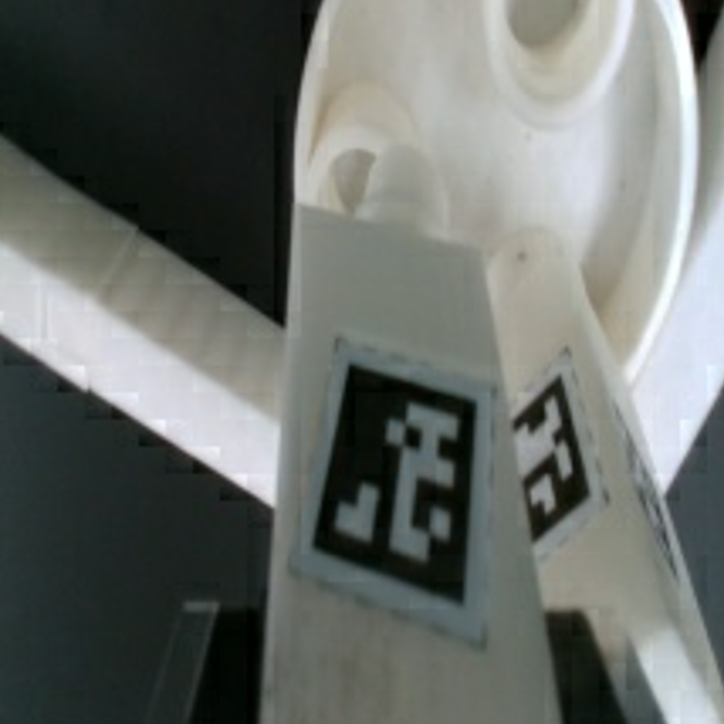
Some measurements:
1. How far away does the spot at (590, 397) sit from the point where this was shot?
about 11.7cm
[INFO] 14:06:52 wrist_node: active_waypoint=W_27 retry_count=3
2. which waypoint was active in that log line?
W_27
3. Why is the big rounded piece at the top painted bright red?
It isn't red; the rounded piece at the top is white or cream.
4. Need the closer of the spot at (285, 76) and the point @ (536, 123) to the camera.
the point @ (536, 123)
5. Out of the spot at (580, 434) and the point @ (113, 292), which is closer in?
the spot at (580, 434)
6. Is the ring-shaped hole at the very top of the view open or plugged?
It looks open, with nothing plugging it.
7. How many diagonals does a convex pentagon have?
A convex pentagon has five diagonals.
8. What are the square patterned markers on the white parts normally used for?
visual tracking and pose estimation
